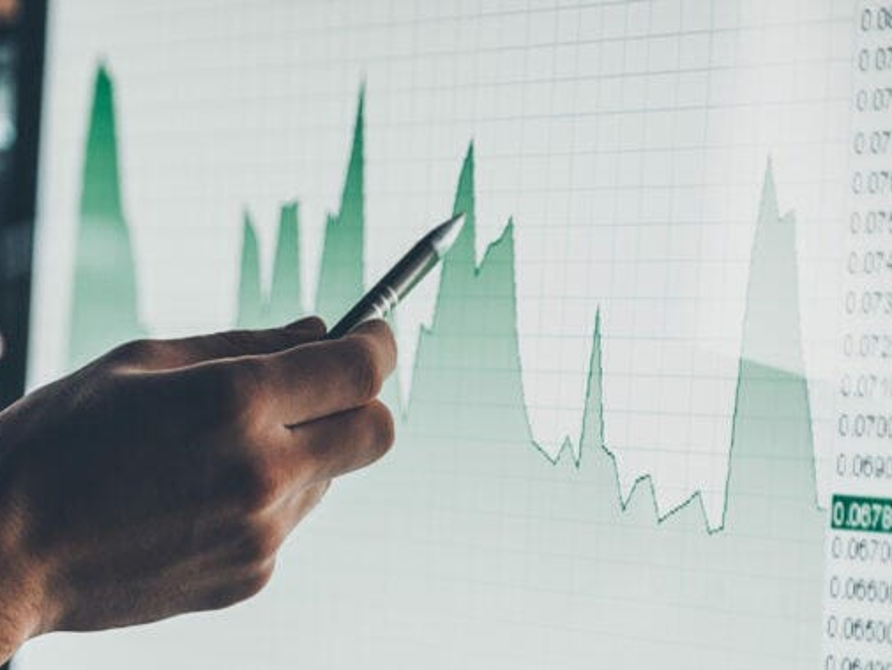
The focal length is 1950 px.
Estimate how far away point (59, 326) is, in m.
0.77
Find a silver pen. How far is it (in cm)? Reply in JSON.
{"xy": [401, 278], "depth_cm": 65.0}
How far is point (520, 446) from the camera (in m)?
0.64
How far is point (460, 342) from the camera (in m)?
0.66
